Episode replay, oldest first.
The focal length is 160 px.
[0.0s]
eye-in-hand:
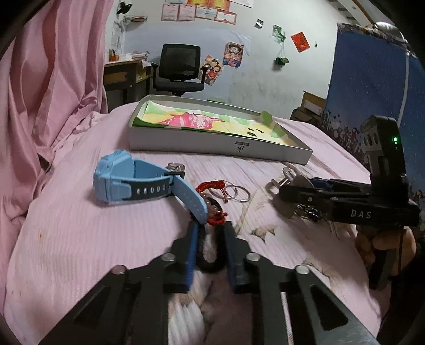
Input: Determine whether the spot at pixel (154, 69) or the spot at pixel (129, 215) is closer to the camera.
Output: spot at pixel (129, 215)
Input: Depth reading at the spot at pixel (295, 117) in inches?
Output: 55.8
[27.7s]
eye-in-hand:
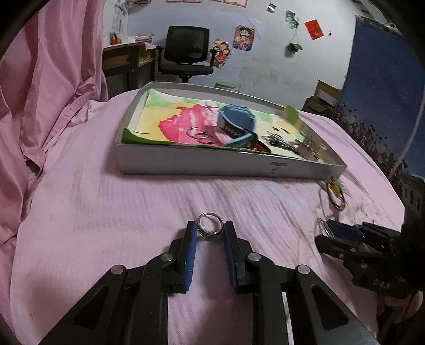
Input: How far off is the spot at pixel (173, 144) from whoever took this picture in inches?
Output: 5.0
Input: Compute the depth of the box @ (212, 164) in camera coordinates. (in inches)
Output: 5.9
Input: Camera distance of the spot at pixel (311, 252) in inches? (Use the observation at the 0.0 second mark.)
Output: 4.4
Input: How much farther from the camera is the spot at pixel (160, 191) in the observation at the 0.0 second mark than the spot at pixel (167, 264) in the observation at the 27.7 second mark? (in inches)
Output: 2.4
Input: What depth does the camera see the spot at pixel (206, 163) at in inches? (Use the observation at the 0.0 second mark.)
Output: 8.1
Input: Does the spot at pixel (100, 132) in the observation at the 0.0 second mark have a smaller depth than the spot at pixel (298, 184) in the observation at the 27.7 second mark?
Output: no
